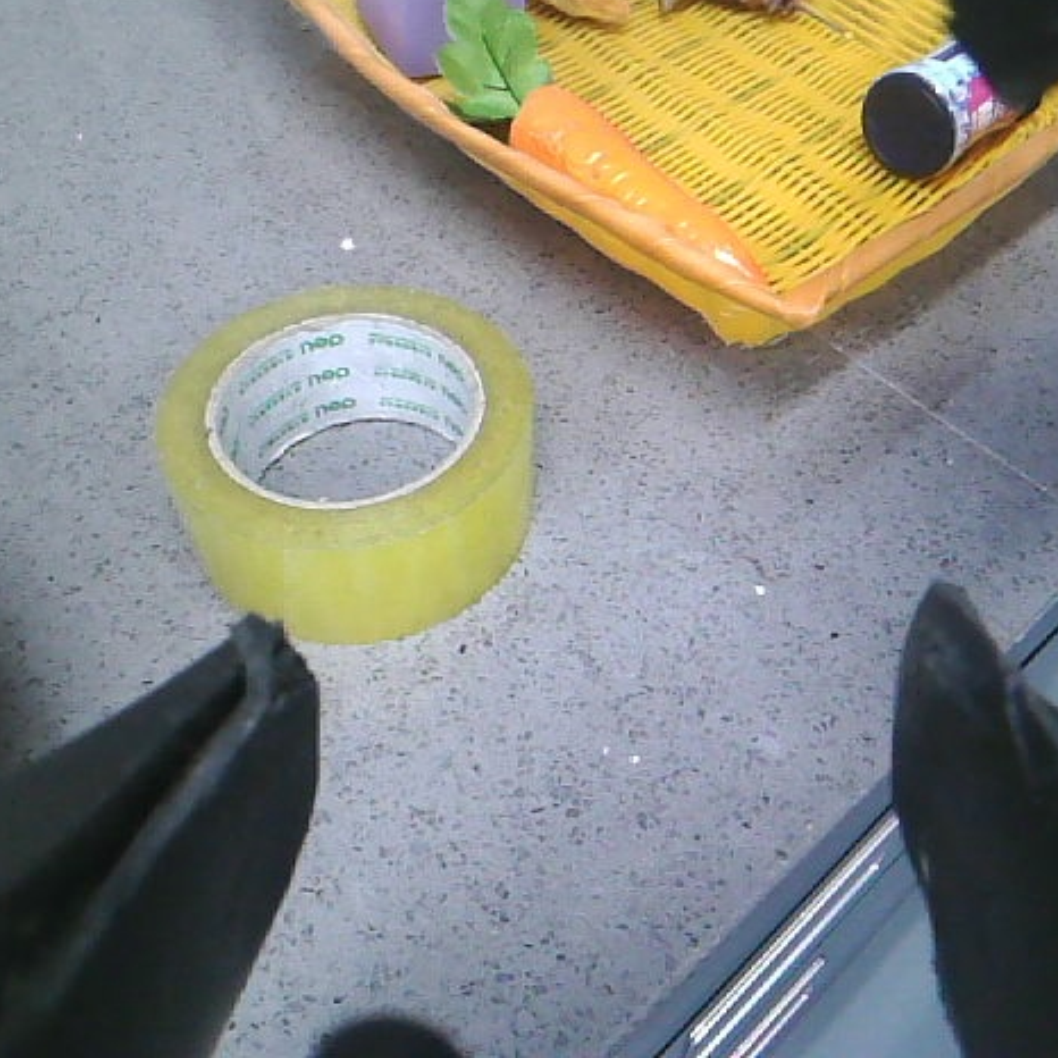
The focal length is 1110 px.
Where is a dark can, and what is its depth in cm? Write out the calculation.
Pixel: (936, 110)
Edges: (901, 66), (964, 152)
Size in pixels = √((964 - 901)² + (152 - 66)²) = 107 px
Physical size ≈ 4.4 cm
Depth = focal length × physical size / size in pixels = 1110 × 4.4 / 107 = 45.6 cm
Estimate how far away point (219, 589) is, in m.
0.345
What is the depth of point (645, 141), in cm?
50.8
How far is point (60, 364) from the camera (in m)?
0.409
